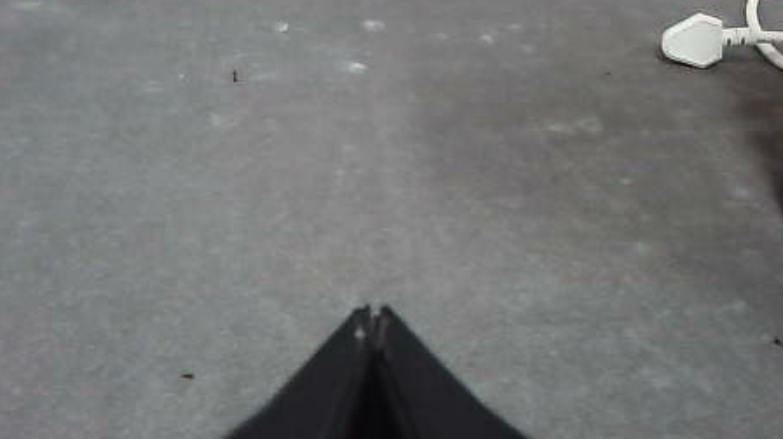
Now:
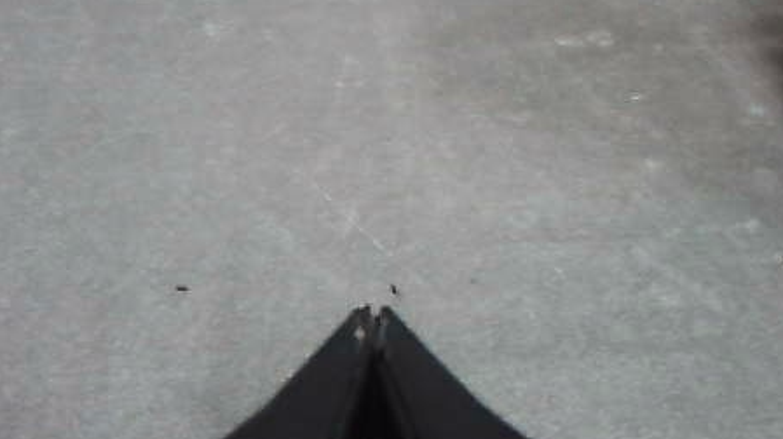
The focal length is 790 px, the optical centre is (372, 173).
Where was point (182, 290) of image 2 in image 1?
[188, 377]
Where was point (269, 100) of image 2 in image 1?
[273, 188]
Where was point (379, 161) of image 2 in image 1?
[378, 246]
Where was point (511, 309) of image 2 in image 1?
[508, 392]
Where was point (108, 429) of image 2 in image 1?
out of view
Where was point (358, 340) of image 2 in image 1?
on the gripper
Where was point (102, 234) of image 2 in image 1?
[111, 322]
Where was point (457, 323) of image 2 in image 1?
hidden
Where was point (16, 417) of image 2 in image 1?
out of view
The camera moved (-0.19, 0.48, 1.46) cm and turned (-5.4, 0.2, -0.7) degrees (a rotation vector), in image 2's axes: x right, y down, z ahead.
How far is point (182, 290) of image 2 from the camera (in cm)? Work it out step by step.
Match in image 1: (188, 377)
Lens distortion: small
Without the rotation = (188, 377) rotated by (5.4, -0.2, 0.7) degrees = (187, 297)
Shift in y = 297 − 290 = 7 px, too small to triangulate
Estimated depth ≈ 27.0 cm
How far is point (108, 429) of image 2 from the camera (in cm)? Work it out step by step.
Match in image 1: out of view, so can't triangulate
Estimated depth ≈ 22.7 cm
